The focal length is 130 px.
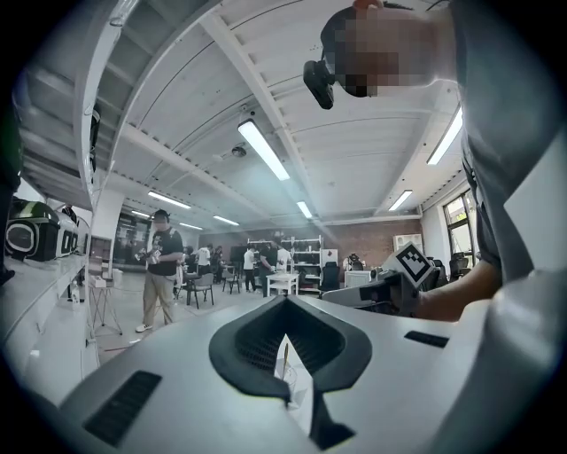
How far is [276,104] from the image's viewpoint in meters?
1.337

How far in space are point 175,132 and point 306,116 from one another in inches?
84.37

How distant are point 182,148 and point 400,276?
3246 mm

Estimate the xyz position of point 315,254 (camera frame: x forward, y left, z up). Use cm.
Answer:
(399.5, -101.3, -84.3)

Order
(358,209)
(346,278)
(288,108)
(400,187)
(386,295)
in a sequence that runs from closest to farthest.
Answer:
(386,295), (288,108), (346,278), (400,187), (358,209)

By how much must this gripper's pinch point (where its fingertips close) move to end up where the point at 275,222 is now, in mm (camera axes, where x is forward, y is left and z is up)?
(4593, 286, 218)

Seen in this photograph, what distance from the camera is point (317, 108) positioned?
1358 millimetres

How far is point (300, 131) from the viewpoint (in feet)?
5.848

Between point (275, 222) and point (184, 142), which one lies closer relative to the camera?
point (184, 142)

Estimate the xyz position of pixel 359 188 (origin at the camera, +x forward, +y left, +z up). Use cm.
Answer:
(322.5, -204.8, 103.1)

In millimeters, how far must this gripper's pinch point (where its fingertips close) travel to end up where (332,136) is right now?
2388

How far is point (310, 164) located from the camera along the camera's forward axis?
8.394 ft

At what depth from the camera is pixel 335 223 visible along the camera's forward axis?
13.848ft

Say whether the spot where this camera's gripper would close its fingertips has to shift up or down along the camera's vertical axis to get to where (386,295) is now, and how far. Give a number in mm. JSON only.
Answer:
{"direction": "down", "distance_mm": 51}

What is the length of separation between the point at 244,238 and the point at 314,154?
3579 millimetres

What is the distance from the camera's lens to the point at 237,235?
4.785 m

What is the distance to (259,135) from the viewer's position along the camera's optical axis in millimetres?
1443

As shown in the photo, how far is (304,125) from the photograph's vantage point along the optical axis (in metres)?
1.662

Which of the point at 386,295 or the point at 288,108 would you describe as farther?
the point at 288,108

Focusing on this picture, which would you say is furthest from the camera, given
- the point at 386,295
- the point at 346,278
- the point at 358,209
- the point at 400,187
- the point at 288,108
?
the point at 358,209

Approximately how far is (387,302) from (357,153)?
2.686 meters

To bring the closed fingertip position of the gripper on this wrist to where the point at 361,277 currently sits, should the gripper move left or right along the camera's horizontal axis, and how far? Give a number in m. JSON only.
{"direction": "right", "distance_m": 1.066}

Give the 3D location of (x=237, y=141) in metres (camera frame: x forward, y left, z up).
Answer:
(2.013, 0.778, 1.477)

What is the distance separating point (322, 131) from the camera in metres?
1.733

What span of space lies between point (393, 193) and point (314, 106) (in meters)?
3.222

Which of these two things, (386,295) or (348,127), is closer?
(386,295)

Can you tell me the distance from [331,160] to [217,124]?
2.118 m
